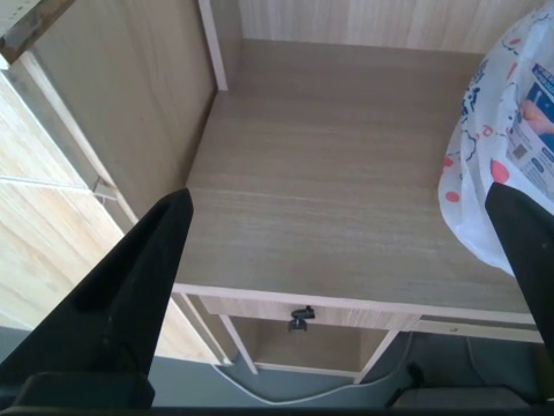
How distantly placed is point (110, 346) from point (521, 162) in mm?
451

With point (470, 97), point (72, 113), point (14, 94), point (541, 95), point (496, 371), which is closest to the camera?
point (14, 94)

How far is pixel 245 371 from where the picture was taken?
40.29 inches

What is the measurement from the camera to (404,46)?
646 millimetres

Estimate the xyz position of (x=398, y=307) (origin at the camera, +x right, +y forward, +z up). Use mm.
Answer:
(130, 402, -108)

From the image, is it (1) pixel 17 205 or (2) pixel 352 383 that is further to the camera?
(2) pixel 352 383

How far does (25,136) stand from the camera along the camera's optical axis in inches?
12.17

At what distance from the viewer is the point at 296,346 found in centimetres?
94.2

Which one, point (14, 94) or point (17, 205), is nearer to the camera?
point (14, 94)

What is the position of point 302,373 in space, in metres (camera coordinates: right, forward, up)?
(0.069, 1.010, -0.443)

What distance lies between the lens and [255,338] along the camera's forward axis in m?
0.92

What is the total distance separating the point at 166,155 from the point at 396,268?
11.93 inches

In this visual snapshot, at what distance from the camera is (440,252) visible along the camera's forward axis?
1.410 feet

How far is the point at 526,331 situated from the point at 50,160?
0.57 metres

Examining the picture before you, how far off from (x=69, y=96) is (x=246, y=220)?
224 millimetres

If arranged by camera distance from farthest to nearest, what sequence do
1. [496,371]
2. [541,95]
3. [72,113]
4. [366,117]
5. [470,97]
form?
[496,371] > [366,117] > [470,97] > [541,95] > [72,113]

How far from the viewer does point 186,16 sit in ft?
1.56

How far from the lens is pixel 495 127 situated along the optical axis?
1.320 ft

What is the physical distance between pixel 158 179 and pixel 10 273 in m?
0.33

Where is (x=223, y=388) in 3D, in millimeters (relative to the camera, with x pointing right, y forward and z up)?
(-140, 1002, -474)

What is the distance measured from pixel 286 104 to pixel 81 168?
1.057ft

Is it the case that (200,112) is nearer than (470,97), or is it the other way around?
(470,97)

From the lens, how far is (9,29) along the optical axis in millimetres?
248
